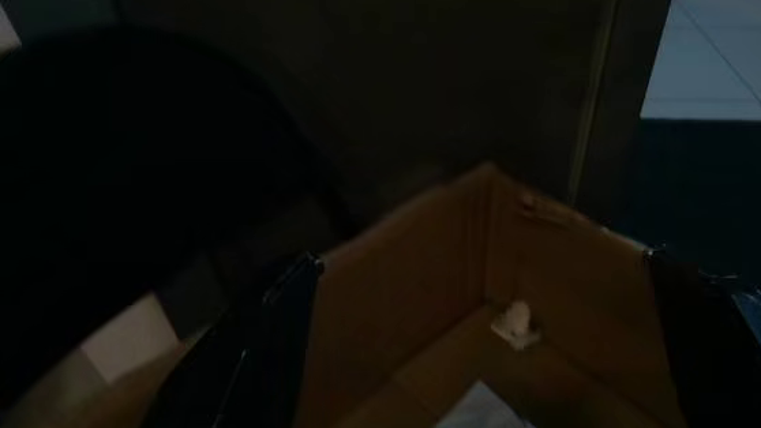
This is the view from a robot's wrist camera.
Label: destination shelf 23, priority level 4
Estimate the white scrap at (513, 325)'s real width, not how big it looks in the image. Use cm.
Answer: About 3.9 centimetres across.
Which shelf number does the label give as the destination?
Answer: Shelf 23
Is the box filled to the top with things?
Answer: No, it's mostly empty.
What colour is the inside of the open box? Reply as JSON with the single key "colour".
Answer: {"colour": "brown"}
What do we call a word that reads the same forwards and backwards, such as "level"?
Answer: A word that reads the same in both directions is called a palindrome.
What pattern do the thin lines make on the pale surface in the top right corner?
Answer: The thin dark lines divide the pale surface into sections, like tiles.
